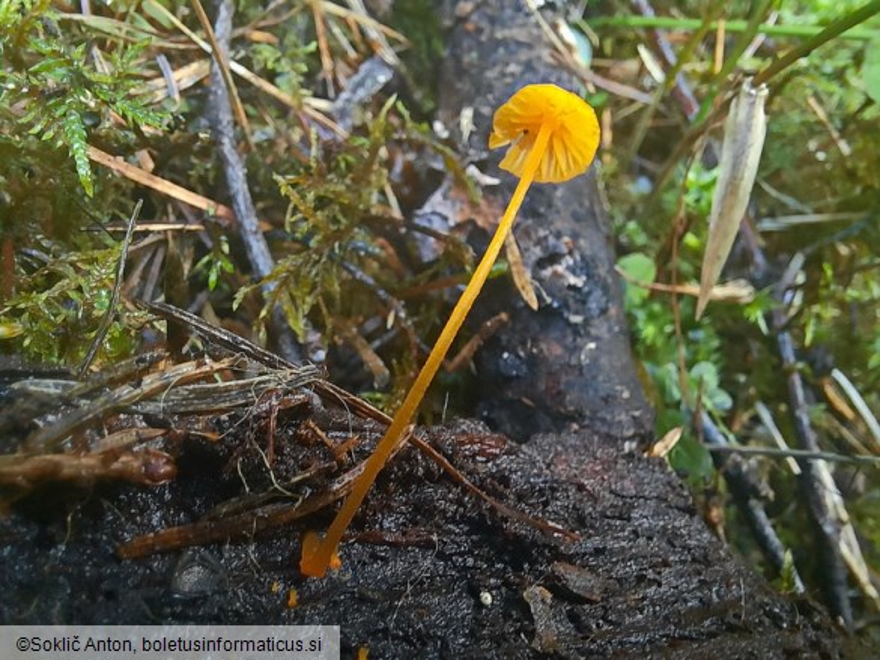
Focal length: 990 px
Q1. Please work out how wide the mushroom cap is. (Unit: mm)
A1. 10

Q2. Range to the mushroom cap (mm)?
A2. 93

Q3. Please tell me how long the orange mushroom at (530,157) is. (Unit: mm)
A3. 50

